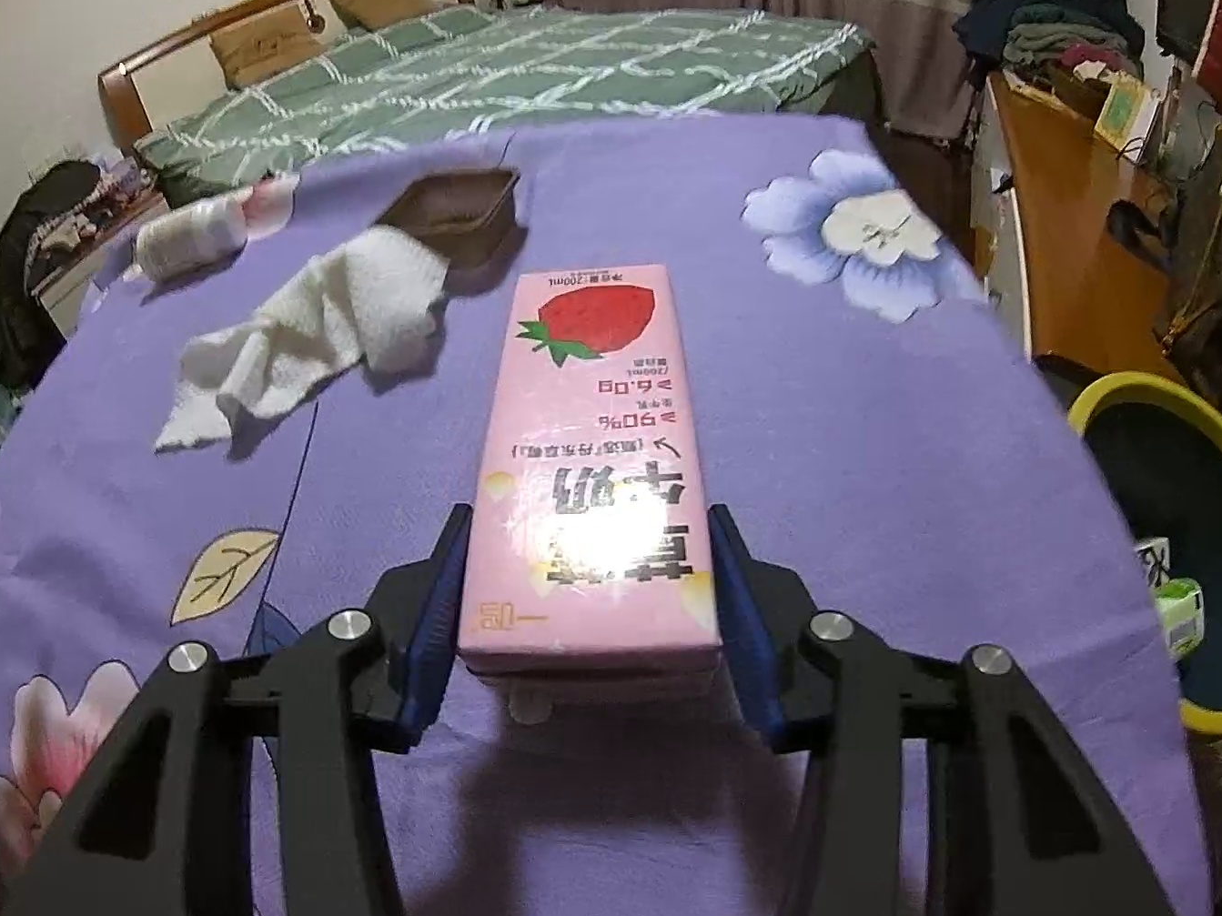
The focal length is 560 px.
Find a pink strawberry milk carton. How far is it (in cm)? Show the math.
Pixel: (593, 442)
Edge pixels: (474, 500), (701, 478)
Size in pixels = √((701 − 474)² + (500 − 478)²) = 228 px
Real size ≈ 4.6 cm
Depth = focal length × real size / size in pixels = 560 × 4.6 / 228 = 11.3 cm
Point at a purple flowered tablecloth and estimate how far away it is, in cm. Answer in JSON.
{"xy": [866, 478], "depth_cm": 16.3}
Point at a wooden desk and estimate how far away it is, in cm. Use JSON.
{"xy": [1057, 260], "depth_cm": 52.4}
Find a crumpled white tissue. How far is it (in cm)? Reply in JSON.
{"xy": [319, 333], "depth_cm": 23.3}
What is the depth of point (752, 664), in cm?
7.3
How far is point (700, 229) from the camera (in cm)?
27.6
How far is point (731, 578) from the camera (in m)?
0.091
